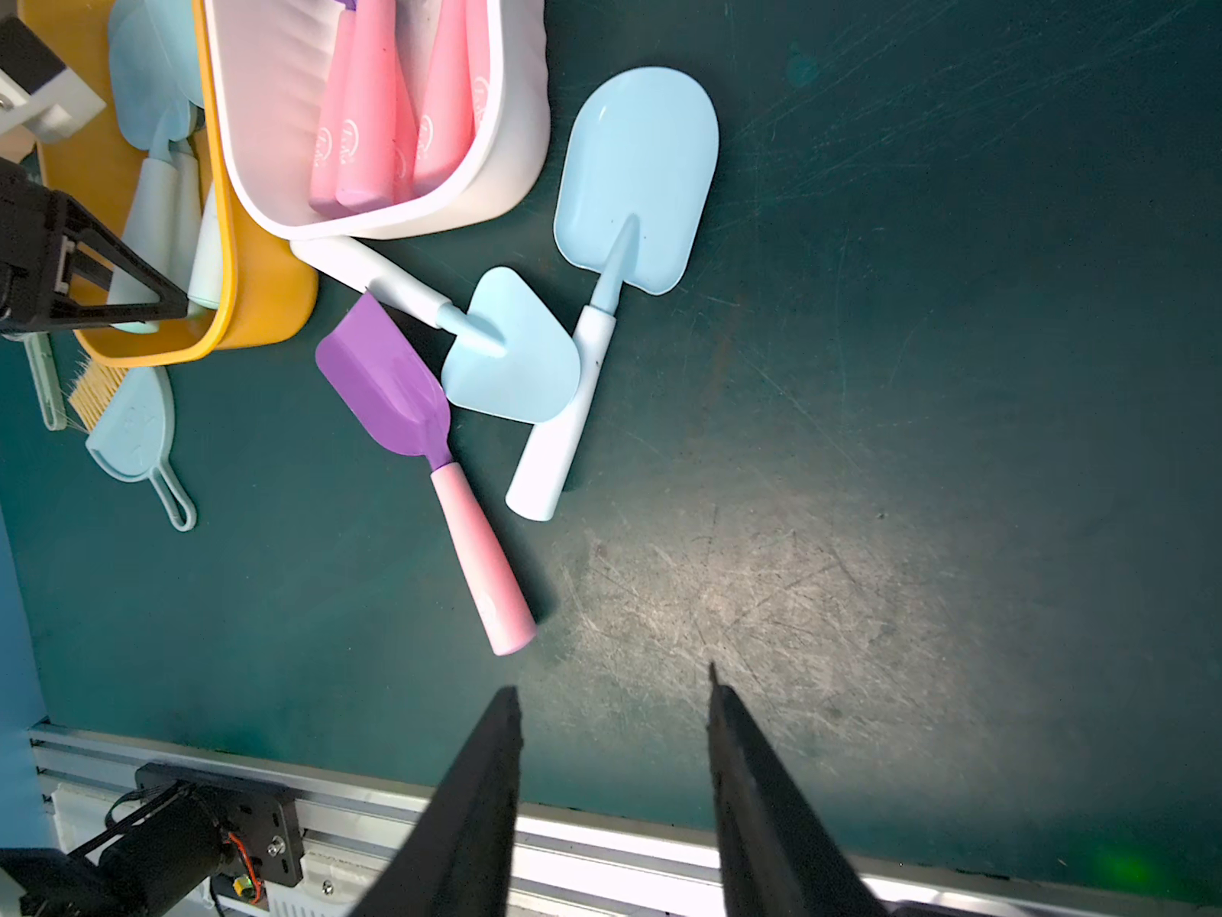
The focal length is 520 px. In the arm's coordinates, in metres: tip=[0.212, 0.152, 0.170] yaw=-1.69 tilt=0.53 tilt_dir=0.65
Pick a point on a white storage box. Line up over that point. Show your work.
White storage box: at (269, 36)
Going straight down, the gripper lands at: (733, 520)
Error right in the image ≈ -0.240 m
Error up in the image ≈ 0.227 m
Image right, in the arm's axes = (cos(yaw), sin(yaw)) = (cos(-1.69), sin(-1.69)) = (-0.119, -0.993)
Image up, in the arm's axes = (-sin(yaw), cos(yaw)) = (0.993, -0.119)
Move = error right × image right + error up × image up = -0.240 × (-0.119, -0.993) + 0.227 × (0.993, -0.119) = (0.254, 0.211) m
Goal = tip + move = (0.212, 0.152) + (0.254, 0.211) = (0.466, 0.363) m
Length of the move = √(0.254² + 0.211²) = 0.330 m
Lined up before moving (within 0.02 m)? 0.330 ≥ 0.02, so no
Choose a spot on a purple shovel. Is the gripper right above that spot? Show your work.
Purple shovel: at (376, 374)
Going straight down, the gripper lands at: (733, 520)
Error right in the image ≈ -0.204 m
Error up in the image ≈ 0.063 m
Image right, in the arm's axes = (cos(yaw), sin(yaw)) = (cos(-1.69), sin(-1.69)) = (-0.119, -0.993)
Image up, in the arm's axes = (-sin(yaw), cos(yaw)) = (0.993, -0.119)
Move = error right × image right + error up × image up = -0.204 × (-0.119, -0.993) + 0.063 × (0.993, -0.119) = (0.087, 0.195) m
Goal = tip + move = (0.212, 0.152) + (0.087, 0.195) = (0.299, 0.347) m
Length of the move = √(0.087² + 0.195²) = 0.214 m
Lined up (within 0.02 m)? 0.214 ≥ 0.02, so no
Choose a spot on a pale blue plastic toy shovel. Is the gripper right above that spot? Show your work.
Pale blue plastic toy shovel: at (646, 131)
Going straight down, the gripper lands at: (733, 520)
Error right in the image ≈ -0.042 m
Error up in the image ≈ 0.165 m
Image right, in the arm's axes = (cos(yaw), sin(yaw)) = (cos(-1.69), sin(-1.69)) = (-0.119, -0.993)
Image up, in the arm's axes = (-sin(yaw), cos(yaw)) = (0.993, -0.119)
Move = error right × image right + error up × image up = -0.042 × (-0.119, -0.993) + 0.165 × (0.993, -0.119) = (0.169, 0.022) m
Goal = tip + move = (0.212, 0.152) + (0.169, 0.022) = (0.381, 0.174) m
Length of the move = √(0.169² + 0.022²) = 0.170 m
Lined up (within 0.02 m)? 0.170 ≥ 0.02, so no
